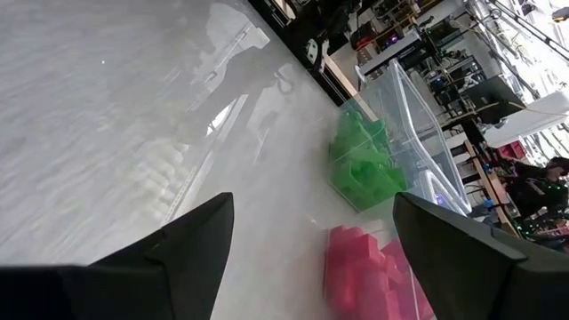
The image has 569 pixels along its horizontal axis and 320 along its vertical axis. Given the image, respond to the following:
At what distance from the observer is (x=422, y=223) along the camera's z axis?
0.09m

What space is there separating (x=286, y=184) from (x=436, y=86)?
4.95 metres

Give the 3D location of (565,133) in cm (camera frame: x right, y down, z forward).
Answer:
(370.3, -35.4, 372.9)

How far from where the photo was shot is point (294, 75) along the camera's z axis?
21.52 inches

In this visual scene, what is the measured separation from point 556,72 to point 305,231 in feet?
17.81

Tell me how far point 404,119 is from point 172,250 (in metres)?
0.38

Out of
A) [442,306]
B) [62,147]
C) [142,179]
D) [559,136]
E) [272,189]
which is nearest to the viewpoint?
[442,306]

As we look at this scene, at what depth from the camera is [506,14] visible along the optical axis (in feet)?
14.38

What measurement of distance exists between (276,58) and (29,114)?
396mm

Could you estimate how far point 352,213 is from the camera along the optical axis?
0.47 m

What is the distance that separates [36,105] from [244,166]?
0.19 m

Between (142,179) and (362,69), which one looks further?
(362,69)

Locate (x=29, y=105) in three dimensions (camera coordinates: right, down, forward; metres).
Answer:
(-0.173, -0.038, 0.196)

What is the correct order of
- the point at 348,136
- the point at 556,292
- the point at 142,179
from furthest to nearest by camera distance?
the point at 348,136, the point at 142,179, the point at 556,292

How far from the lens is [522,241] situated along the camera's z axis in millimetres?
68

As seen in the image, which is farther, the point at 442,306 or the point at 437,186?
the point at 437,186

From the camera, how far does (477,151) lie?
3.54 meters

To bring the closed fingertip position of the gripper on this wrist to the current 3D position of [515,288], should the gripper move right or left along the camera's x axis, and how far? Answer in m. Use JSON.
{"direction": "right", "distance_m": 0.036}

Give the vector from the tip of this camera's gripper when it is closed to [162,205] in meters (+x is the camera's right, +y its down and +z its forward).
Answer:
(-0.109, 0.018, 0.127)

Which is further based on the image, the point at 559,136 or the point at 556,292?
the point at 559,136

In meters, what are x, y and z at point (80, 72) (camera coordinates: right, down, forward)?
(-0.165, -0.072, 0.234)

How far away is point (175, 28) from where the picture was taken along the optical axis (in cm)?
34.9

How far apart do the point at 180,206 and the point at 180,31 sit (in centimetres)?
22.7

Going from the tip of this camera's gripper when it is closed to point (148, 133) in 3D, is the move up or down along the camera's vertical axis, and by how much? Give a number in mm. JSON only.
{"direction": "up", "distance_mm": 43}

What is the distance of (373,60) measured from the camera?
14.478ft

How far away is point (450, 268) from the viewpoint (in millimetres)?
75

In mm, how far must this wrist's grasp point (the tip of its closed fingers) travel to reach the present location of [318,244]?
278
